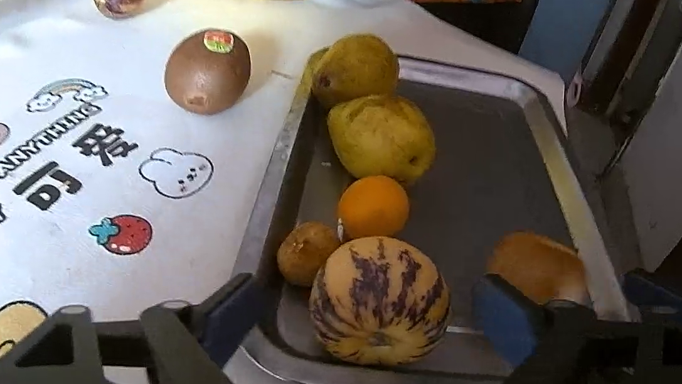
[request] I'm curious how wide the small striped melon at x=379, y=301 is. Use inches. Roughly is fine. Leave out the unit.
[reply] 2
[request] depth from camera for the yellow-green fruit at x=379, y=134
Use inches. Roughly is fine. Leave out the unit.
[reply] 10
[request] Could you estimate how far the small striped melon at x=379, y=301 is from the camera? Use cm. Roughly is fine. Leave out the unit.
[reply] 15
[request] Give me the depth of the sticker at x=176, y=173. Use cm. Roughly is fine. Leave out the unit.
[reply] 24
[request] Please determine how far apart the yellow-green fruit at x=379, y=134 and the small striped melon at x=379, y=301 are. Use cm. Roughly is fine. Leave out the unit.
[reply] 11
